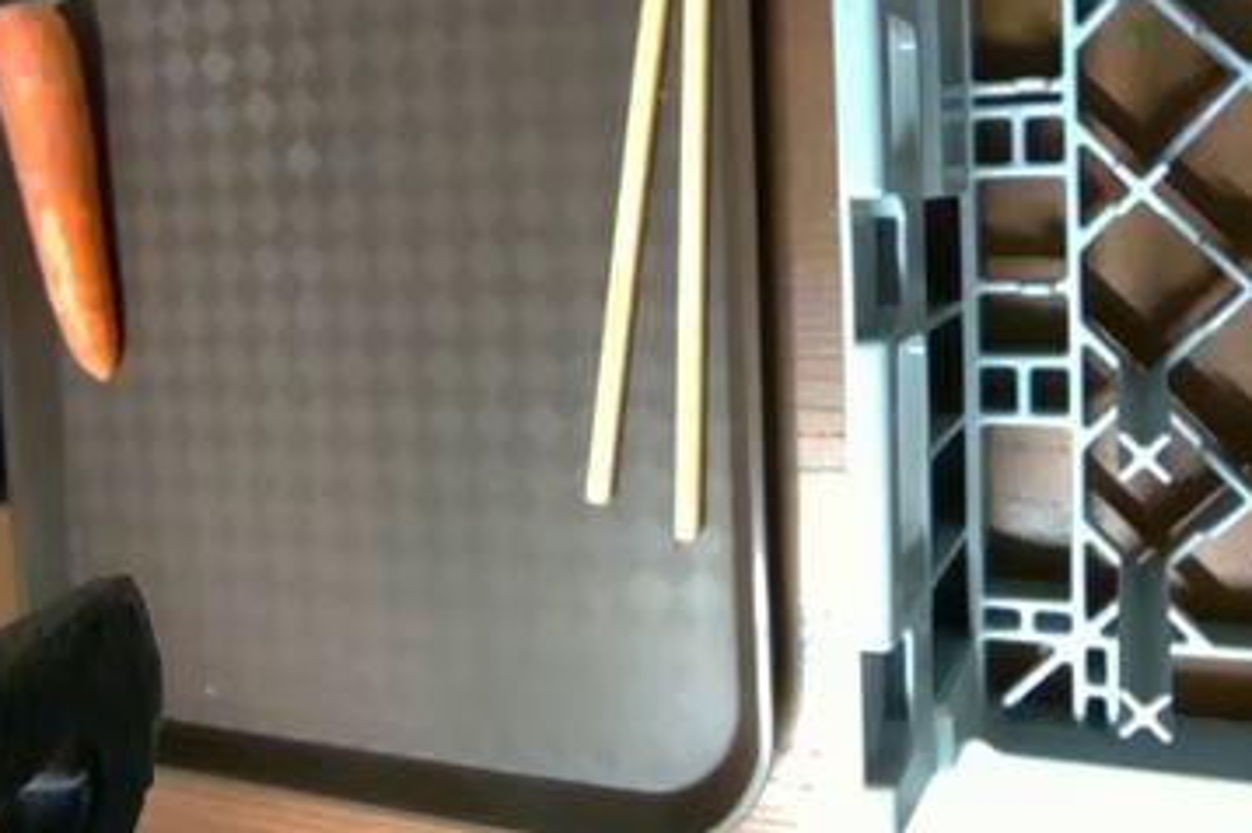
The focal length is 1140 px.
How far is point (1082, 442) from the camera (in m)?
0.300
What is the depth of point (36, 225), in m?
0.404
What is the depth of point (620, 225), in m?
0.349
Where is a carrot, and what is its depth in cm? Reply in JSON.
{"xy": [50, 229], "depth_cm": 40.2}
